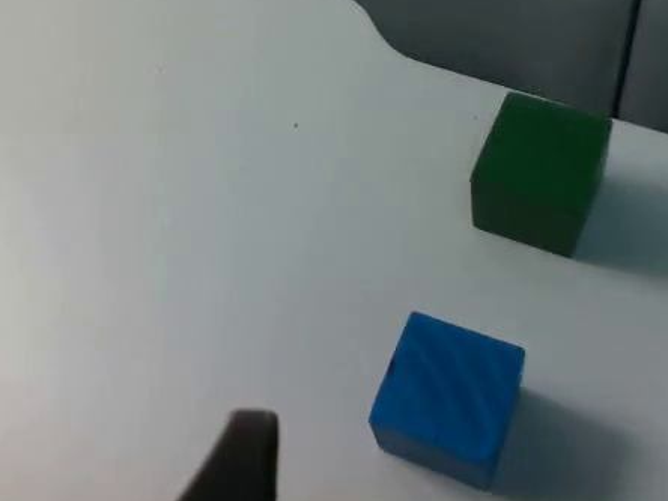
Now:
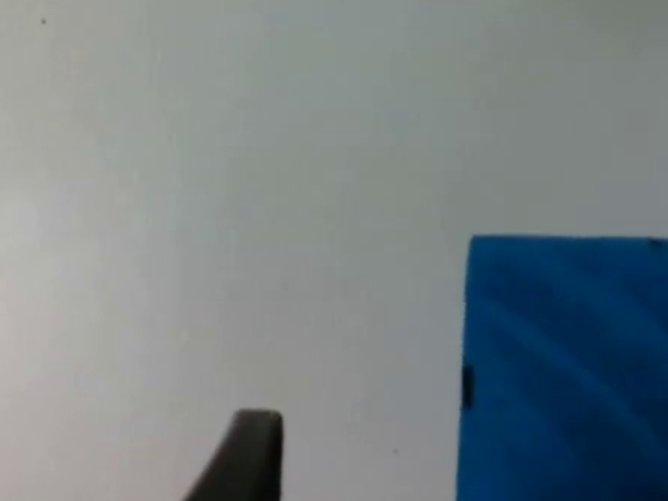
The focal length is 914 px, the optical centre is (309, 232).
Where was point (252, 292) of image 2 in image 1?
[299, 322]
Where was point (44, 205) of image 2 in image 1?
[208, 248]
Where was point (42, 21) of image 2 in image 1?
[239, 163]
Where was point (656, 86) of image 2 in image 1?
[513, 295]
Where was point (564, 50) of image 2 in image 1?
[480, 266]
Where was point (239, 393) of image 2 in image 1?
[276, 366]
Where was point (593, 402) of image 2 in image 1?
[438, 381]
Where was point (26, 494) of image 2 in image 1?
[148, 381]
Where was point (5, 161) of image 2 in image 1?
[194, 221]
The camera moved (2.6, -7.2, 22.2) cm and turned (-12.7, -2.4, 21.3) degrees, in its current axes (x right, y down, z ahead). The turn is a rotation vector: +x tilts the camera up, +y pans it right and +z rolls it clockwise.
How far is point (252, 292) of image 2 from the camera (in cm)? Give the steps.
In image 1: (299, 322)
Lens distortion: small
With the camera's turn undone = (299, 322) rotated by (12.7, 2.4, -21.3) degrees = (333, 114)
Parallax in y = 114 - 292 = -178 px
Pixels from centre = 114 - 232 = -118 px
Depth = (focal length * move down - pixels from centre * move ahead) / parallax = (914 * (-7.2) - (-118) * 22.2) / (-178) = (-6580.8 - (-2619.6)) / (-178) = -3961.2 / (-178) = 22.3 cm
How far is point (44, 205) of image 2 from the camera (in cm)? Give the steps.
In image 1: (208, 248)
Lens distortion: small
With the camera's turn undone = (208, 248) rotated by (12.7, 2.4, -21.3) degrees = (220, 77)
Parallax in x = 220 - 44 = 176 px
Pixels from centre = 220 - 309 = -89 px
Depth = (focal length * move right - pixels from centre * move ahead) / parallax = (914 * 2.6 - (-89) * 22.2) / 176 = (2376.4 - (-1975.8)) / 176 = 4352.2 / 176 = 24.7 cm
